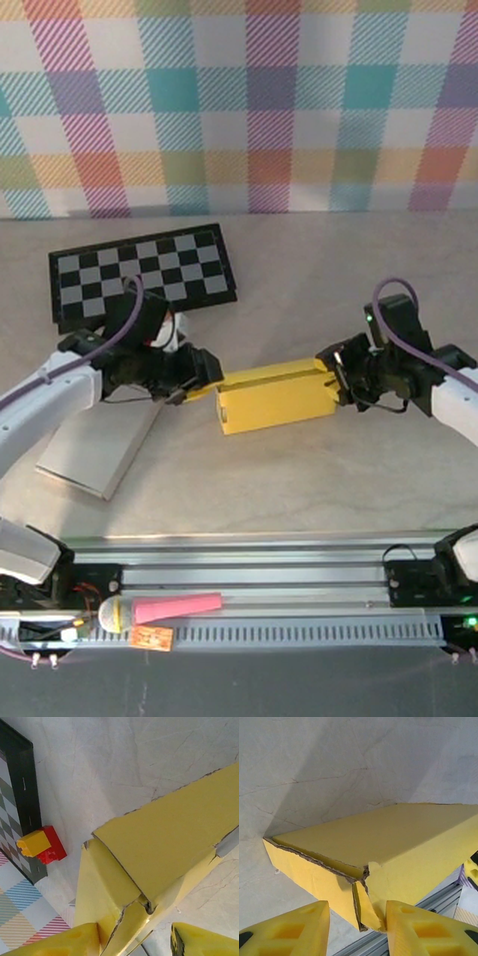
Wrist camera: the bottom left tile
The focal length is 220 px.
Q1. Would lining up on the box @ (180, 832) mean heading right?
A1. yes

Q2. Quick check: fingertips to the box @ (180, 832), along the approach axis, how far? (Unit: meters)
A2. That'd be 0.012m.

